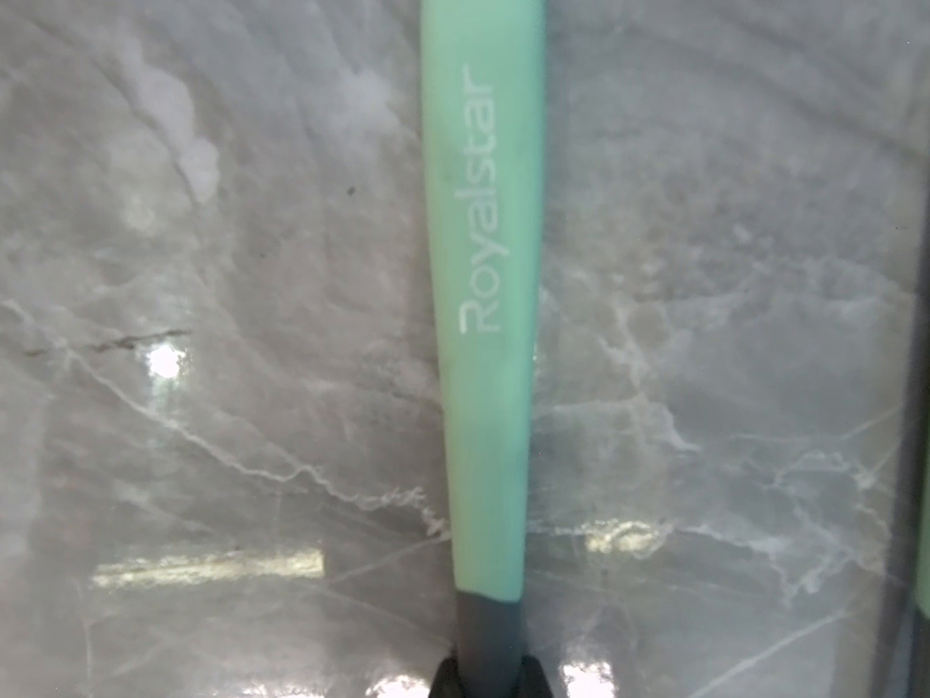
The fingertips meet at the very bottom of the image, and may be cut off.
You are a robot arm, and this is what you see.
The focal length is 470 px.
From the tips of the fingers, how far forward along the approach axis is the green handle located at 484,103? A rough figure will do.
2 centimeters

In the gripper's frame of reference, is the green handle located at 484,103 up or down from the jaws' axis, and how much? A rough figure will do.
up by 9 centimeters

